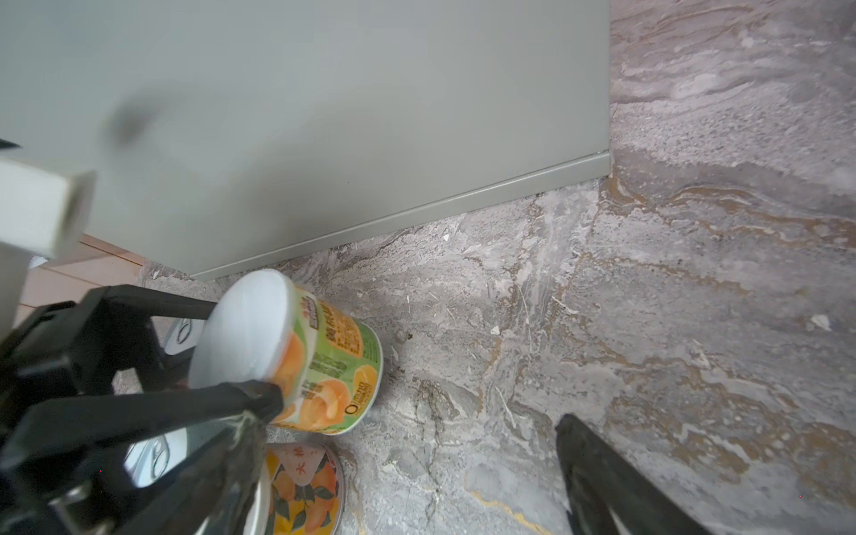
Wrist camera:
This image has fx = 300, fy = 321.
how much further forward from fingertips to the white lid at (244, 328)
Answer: 6.7 centimetres
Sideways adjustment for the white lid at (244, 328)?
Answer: 8.5 centimetres to the left
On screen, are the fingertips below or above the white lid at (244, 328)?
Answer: below
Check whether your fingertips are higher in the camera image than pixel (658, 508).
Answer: yes
